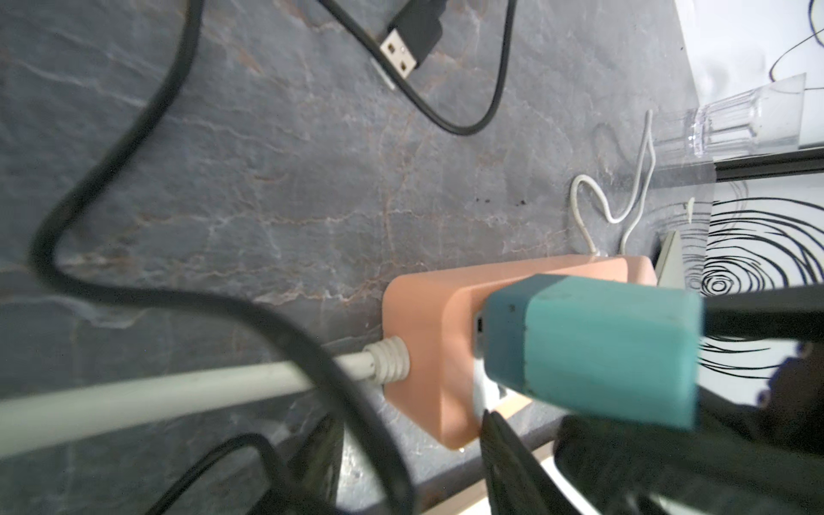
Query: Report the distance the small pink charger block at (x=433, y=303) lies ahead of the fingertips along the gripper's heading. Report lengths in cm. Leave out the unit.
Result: 0.9
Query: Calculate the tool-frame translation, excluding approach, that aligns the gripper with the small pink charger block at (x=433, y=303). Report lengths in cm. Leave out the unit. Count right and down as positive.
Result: (0.7, -3.8)
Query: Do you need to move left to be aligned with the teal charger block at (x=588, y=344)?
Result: No
